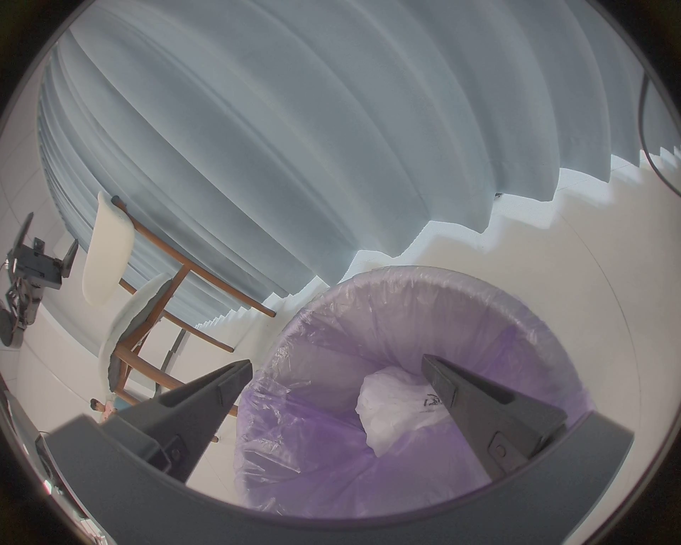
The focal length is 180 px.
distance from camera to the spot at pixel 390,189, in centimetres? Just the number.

36.4

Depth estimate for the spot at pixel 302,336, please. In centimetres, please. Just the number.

17.4

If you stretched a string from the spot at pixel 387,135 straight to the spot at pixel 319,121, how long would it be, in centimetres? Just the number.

14.1

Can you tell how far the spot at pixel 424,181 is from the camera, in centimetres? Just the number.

35.7

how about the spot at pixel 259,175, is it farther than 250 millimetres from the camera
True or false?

True.

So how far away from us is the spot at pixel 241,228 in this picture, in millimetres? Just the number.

499

